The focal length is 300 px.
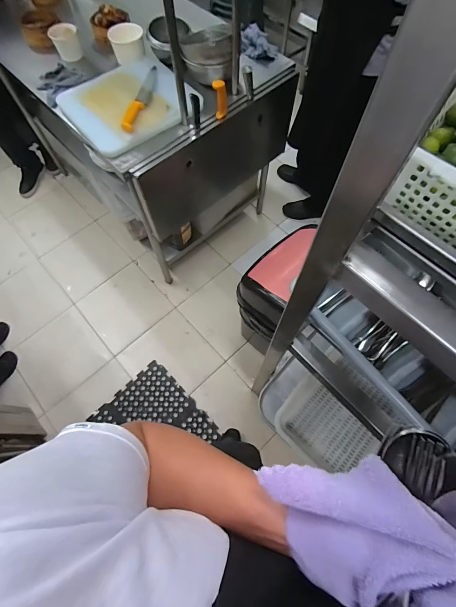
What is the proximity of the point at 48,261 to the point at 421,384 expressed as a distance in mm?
1931

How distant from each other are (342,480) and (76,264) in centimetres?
184.8

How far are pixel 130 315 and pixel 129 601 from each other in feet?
5.236

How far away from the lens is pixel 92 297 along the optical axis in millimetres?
1704

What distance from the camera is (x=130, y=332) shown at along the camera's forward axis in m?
1.642

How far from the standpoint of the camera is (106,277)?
1725 mm

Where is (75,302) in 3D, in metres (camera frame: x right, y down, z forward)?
(-0.854, -0.004, 1.695)

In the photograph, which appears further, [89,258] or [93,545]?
[89,258]

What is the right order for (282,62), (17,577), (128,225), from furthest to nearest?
1. (128,225)
2. (282,62)
3. (17,577)

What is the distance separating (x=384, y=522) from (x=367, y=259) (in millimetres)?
240

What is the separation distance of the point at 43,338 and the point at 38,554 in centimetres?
169.4

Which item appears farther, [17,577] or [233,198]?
[233,198]

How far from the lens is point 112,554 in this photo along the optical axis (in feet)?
0.568

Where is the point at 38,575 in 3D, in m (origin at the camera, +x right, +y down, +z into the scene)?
(-0.088, 0.126, 0.140)

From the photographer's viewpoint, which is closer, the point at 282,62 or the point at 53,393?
the point at 282,62

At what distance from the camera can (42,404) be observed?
1.504 m

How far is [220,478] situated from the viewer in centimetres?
32.7

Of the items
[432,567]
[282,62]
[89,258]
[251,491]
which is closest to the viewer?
[432,567]

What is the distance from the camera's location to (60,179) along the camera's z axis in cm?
206.3

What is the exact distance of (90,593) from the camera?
0.498 feet

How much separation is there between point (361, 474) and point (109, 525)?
7.69 inches

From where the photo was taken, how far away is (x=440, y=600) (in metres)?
0.211

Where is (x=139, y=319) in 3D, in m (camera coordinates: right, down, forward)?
(-0.485, 0.086, 1.663)
